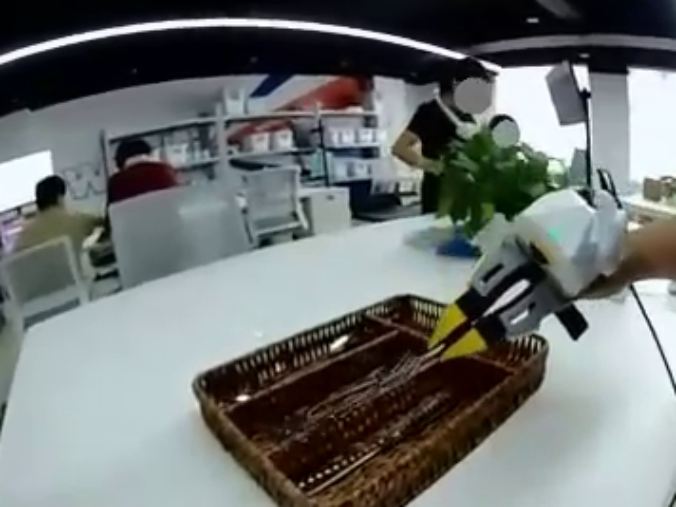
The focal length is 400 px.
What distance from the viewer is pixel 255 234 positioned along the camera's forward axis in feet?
9.793

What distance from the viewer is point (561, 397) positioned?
0.392 metres

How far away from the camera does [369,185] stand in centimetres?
502.5

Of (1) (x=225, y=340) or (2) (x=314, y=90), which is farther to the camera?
(2) (x=314, y=90)

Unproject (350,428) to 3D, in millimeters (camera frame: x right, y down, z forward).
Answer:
(11, 160, 344)

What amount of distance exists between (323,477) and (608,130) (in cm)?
510.3

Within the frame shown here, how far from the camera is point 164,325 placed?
29.01 inches

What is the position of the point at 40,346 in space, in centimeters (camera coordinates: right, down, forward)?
(-68.1, 16.8, 71.6)

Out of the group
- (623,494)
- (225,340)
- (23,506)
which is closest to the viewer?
(623,494)

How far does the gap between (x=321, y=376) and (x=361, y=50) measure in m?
5.529

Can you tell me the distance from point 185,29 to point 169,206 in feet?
11.484

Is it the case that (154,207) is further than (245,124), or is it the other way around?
(245,124)

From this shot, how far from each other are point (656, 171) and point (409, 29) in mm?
3234

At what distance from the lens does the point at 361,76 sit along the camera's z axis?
5.352 metres

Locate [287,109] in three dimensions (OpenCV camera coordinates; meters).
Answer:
(-0.649, -1.936, 5.056)

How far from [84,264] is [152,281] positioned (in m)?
1.212

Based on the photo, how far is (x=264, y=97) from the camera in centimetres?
492.5

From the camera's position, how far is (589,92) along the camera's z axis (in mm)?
1710

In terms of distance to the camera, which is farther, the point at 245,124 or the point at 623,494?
the point at 245,124

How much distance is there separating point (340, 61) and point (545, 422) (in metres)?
5.454

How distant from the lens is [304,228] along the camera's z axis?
123.06 inches

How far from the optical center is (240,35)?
4.112m

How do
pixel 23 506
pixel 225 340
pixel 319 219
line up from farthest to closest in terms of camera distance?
1. pixel 319 219
2. pixel 225 340
3. pixel 23 506
